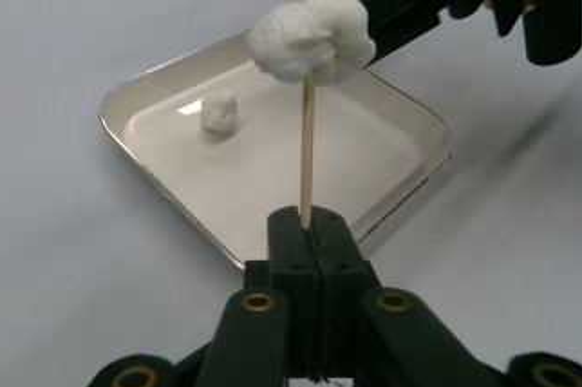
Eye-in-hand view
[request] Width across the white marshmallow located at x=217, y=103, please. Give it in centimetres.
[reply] 2 cm
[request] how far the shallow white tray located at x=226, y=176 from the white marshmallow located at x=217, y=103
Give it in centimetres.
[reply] 4 cm
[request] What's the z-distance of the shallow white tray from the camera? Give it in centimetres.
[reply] 20 cm
